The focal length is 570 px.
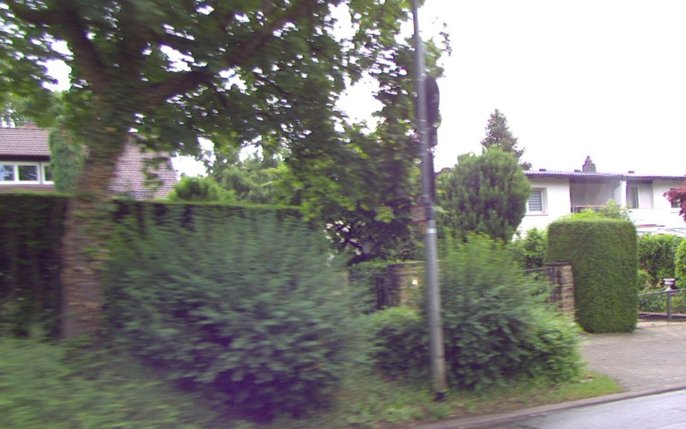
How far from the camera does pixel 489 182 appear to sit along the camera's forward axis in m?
16.8

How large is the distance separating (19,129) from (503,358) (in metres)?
25.4

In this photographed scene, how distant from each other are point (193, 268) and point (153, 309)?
0.55 metres

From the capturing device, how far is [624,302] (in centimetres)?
1338

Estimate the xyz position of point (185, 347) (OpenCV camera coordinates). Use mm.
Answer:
(-1459, 1176, 5168)

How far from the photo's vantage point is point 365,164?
7836 millimetres

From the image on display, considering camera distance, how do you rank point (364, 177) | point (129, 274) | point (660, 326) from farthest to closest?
1. point (660, 326)
2. point (364, 177)
3. point (129, 274)

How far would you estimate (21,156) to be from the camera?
75.9 feet

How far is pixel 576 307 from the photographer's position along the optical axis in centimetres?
1318

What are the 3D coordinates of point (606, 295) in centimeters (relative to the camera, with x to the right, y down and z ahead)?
(621, 183, 1314)

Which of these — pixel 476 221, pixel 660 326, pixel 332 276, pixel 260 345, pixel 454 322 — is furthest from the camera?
pixel 476 221

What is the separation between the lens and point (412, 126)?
8.25 meters

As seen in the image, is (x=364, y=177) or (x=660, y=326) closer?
(x=364, y=177)

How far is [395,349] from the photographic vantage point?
810 centimetres

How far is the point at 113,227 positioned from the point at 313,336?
2.24 meters

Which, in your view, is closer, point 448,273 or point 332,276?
point 332,276

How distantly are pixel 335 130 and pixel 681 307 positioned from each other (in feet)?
50.9

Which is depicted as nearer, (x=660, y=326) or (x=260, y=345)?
(x=260, y=345)

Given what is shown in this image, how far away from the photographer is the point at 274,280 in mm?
5331

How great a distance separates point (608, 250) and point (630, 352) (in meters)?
3.65

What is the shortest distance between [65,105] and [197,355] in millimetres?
4771

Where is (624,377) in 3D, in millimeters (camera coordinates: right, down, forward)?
(4135, 2298, 8122)

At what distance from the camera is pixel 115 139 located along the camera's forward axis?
5.73 metres
